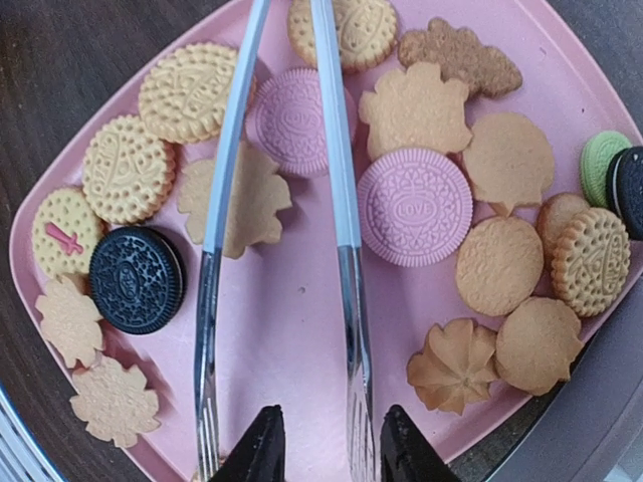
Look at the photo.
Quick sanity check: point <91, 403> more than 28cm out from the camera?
No.
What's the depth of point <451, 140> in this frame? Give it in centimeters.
It's 12.0cm away.
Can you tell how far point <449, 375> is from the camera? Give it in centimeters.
Its depth is about 12.6cm.
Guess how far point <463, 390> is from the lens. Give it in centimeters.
I'd say 12.4cm.
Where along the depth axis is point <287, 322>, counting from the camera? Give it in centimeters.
Depth: 13.4cm.
